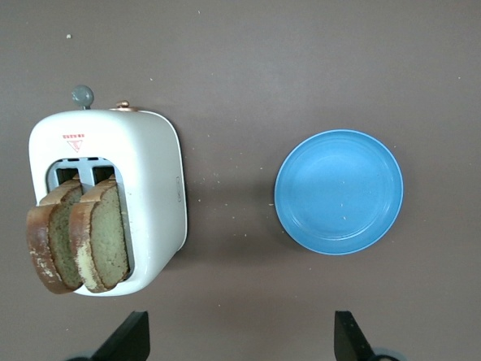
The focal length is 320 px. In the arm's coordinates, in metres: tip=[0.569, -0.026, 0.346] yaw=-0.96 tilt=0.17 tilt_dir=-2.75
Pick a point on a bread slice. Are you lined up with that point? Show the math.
Bread slice: pixel (47, 219)
Where the gripper would land: (263, 182)
Error right in the image ~ -0.196 m
Error up in the image ~ 0.013 m, ignoring height (the point only appears below the landing spot because of the viewpoint)
Image right, in the arm's axes = (cos(yaw), sin(yaw)) = (cos(-0.96), sin(-0.96)) = (0.574, -0.819)
Image up, in the arm's axes = (-sin(yaw), cos(yaw)) = (0.819, 0.574)
Move = error right * image right + error up * image up = -0.196 * (0.574, -0.819) + 0.013 * (0.819, 0.574) = (-0.102, 0.168) m
New position = tip + move = (0.569, -0.026) + (-0.102, 0.168) = (0.467, 0.142) m
Distance to move = sqrt((-0.102)**2 + 0.168**2) = 0.197 m
Lined up (within 0.02 m)? 0.197 >= 0.02, so no
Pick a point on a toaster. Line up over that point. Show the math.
Toaster: pixel (123, 141)
Where the gripper would land: (263, 182)
Error right in the image ~ -0.144 m
Error up in the image ~ 0.079 m
Image right, in the arm's axes = (cos(yaw), sin(yaw)) = (cos(-0.96), sin(-0.96)) = (0.574, -0.819)
Image up, in the arm's axes = (-sin(yaw), cos(yaw)) = (0.819, 0.574)
Move = error right * image right + error up * image up = -0.144 * (0.574, -0.819) + 0.079 * (0.819, 0.574) = (-0.018, 0.163) m
New position = tip + move = (0.569, -0.026) + (-0.018, 0.163) = (0.551, 0.137) m
Distance to move = sqrt((-0.018)**2 + 0.163**2) = 0.164 m
Lined up already (within 0.02 m)? 0.164 >= 0.02, so no
